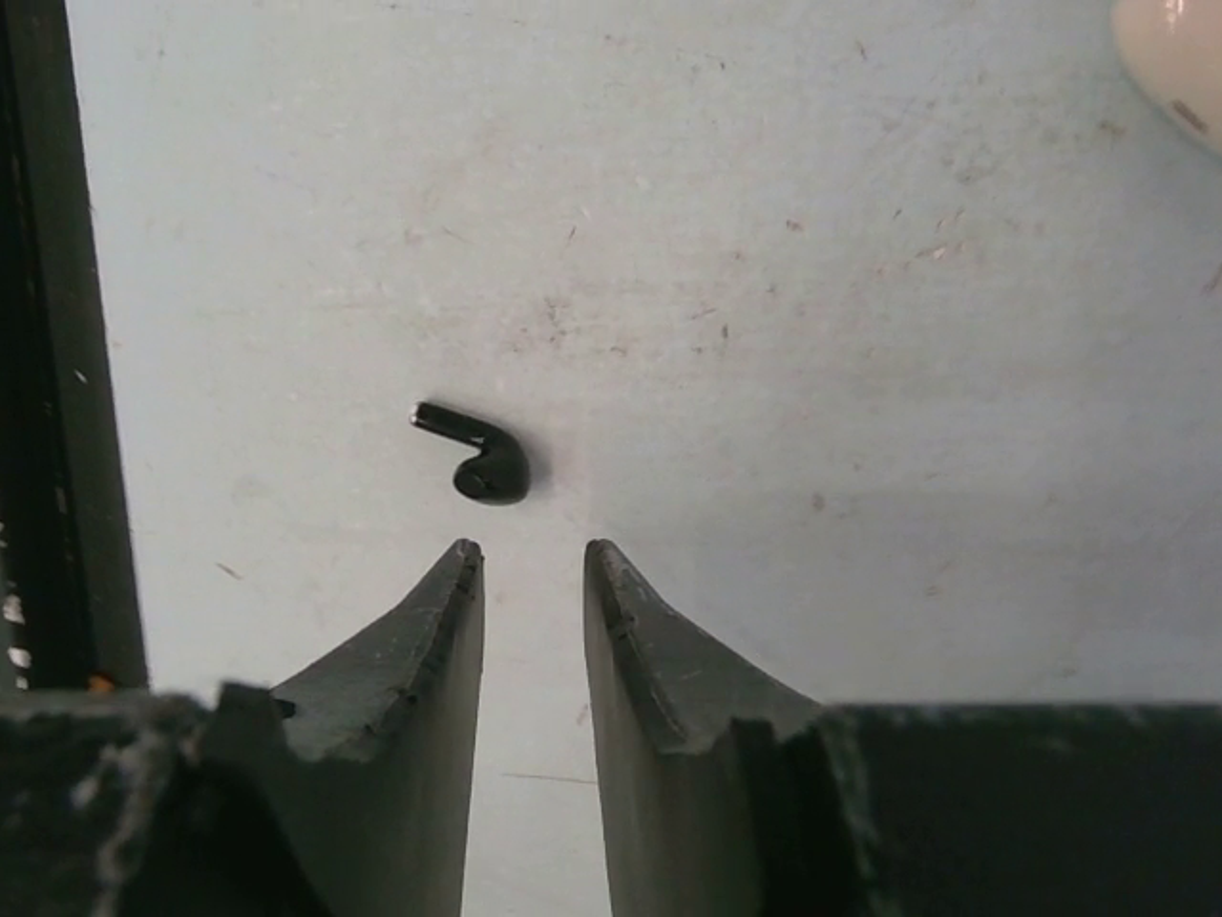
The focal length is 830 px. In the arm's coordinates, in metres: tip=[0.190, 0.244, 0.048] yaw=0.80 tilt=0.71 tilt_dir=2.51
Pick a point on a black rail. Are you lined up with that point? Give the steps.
Black rail: at (23, 381)
Going straight down, the gripper lands at: (554, 503)
Error right in the image ≈ -0.139 m
Error up in the image ≈ 0.027 m
Image right, in the arm's axes = (cos(yaw), sin(yaw)) = (cos(0.80), sin(0.80)) = (0.697, 0.717)
Image up, in the arm's axes = (-sin(yaw), cos(yaw)) = (-0.717, 0.697)
Move = error right * image right + error up * image up = -0.139 * (0.697, 0.717) + 0.027 * (-0.717, 0.697) = (-0.116, -0.081) m
Goal = tip + move = (0.190, 0.244) + (-0.116, -0.081) = (0.074, 0.163) m
Distance to move = sqrt((-0.116)^2 + (-0.081)^2) = 0.141 m
Lined up (within 0.02 m)? 0.141 >= 0.02, so no
